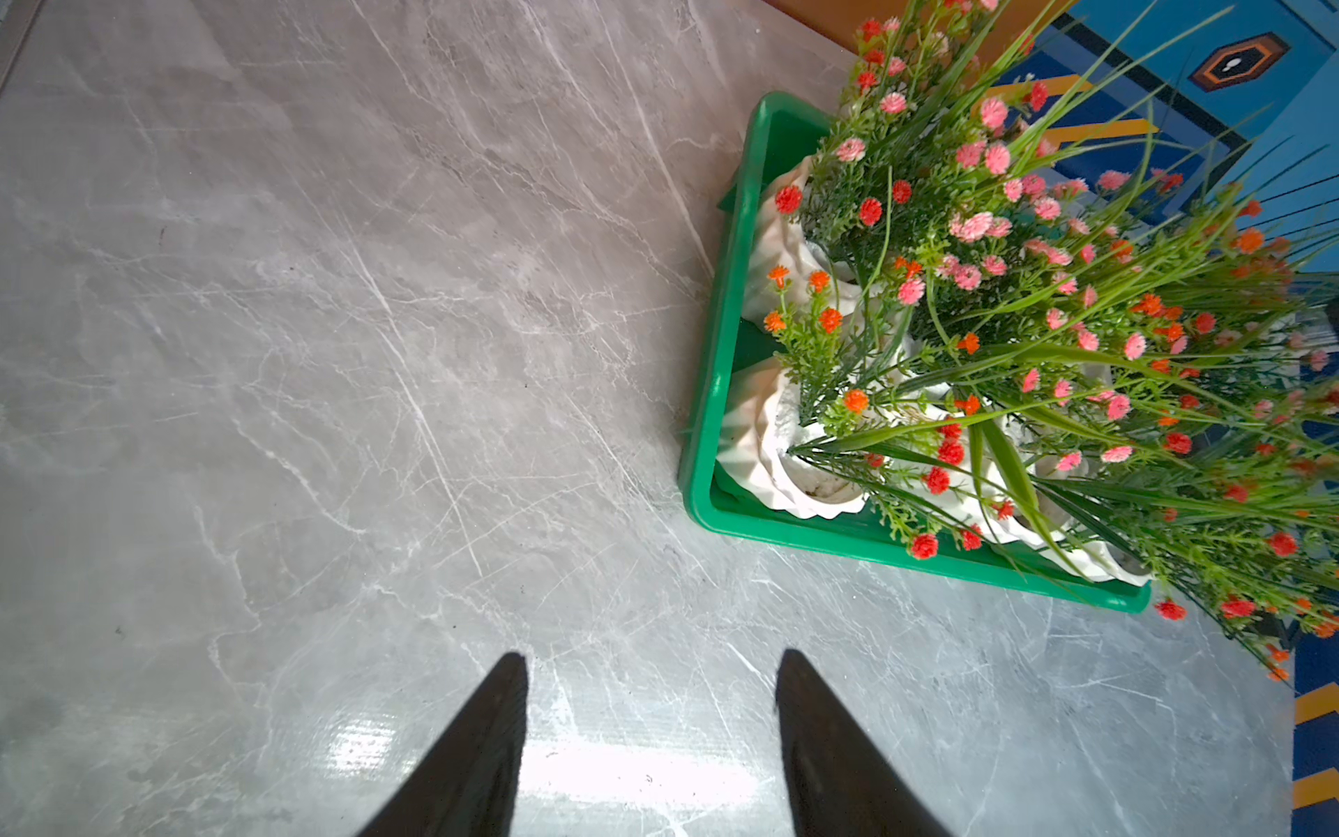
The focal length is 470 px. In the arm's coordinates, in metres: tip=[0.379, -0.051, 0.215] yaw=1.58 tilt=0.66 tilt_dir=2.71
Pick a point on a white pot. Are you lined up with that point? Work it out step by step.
White pot: at (760, 428)
Where the gripper would land if lowered straight down: (553, 540)
Gap right in the image: about 0.097 m
Gap up in the image: about 0.059 m
Image right, in the arm's axes = (cos(yaw), sin(yaw)) = (cos(1.58), sin(1.58)) = (-0.009, 1.000)
Image up, in the arm's axes = (-sin(yaw), cos(yaw)) = (-1.000, -0.009)
Move = gap right * image right + gap up * image up = 0.097 * (-0.009, 1.000) + 0.059 * (-1.000, -0.009) = (-0.060, 0.096) m
Goal = tip + move = (0.379, -0.051) + (-0.060, 0.096) = (0.319, 0.045) m
Length of the move = sqrt((-0.060)^2 + 0.096^2) = 0.113 m
Lined up (within 0.02 m)? 0.113 >= 0.02, so no
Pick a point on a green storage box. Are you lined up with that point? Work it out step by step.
Green storage box: at (788, 126)
Where the gripper would land if lowered straight down: (553, 540)
Gap right in the image: about 0.131 m
Gap up in the image: about 0.236 m
Image right, in the arm's axes = (cos(yaw), sin(yaw)) = (cos(1.58), sin(1.58)) = (-0.009, 1.000)
Image up, in the arm's axes = (-sin(yaw), cos(yaw)) = (-1.000, -0.009)
Move = gap right * image right + gap up * image up = 0.131 * (-0.009, 1.000) + 0.236 * (-1.000, -0.009) = (-0.237, 0.129) m
Goal = tip + move = (0.379, -0.051) + (-0.237, 0.129) = (0.142, 0.078) m
Length of the move = sqrt((-0.237)^2 + 0.129^2) = 0.270 m
Lined up (within 0.02 m)? 0.270 >= 0.02, so no
